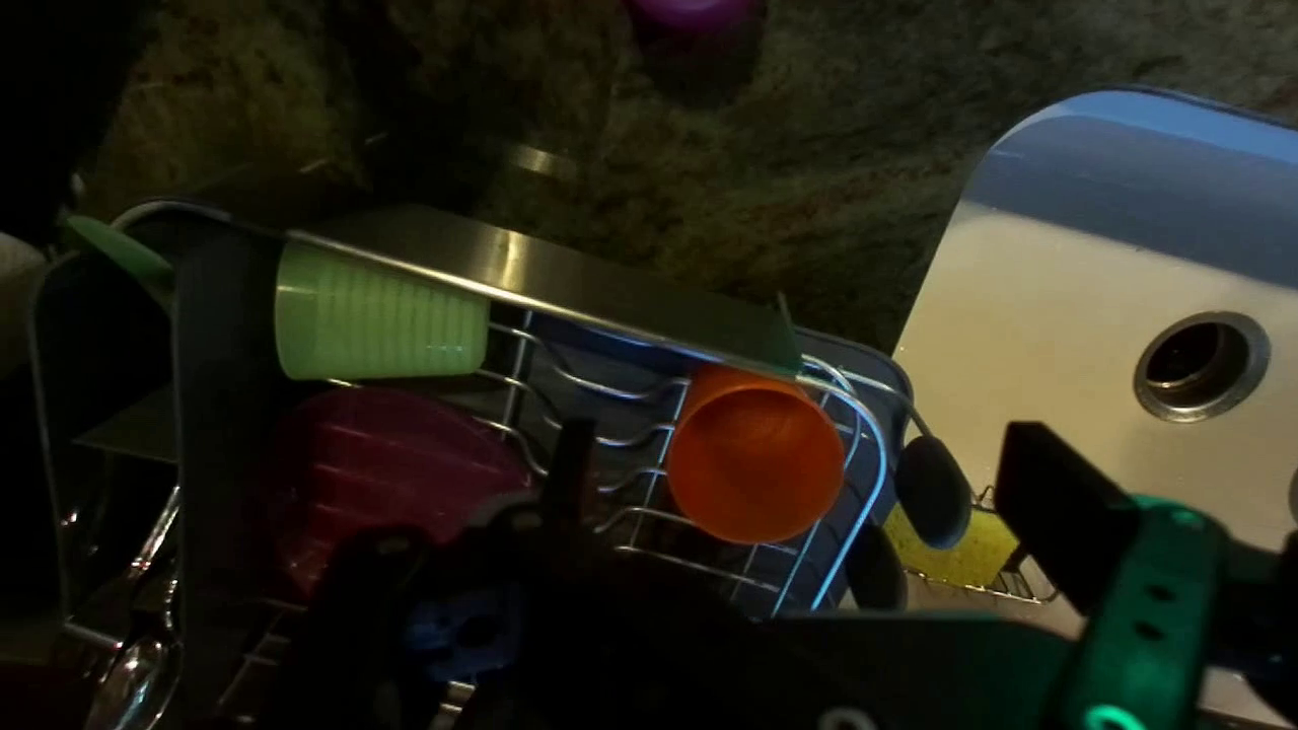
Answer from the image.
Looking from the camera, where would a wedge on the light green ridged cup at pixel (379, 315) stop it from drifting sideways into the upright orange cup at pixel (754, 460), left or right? right
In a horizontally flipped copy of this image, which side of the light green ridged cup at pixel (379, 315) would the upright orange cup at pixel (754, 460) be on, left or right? left
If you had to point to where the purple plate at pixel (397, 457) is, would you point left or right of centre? left
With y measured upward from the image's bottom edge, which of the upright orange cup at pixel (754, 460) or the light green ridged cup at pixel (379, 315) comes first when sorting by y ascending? the upright orange cup
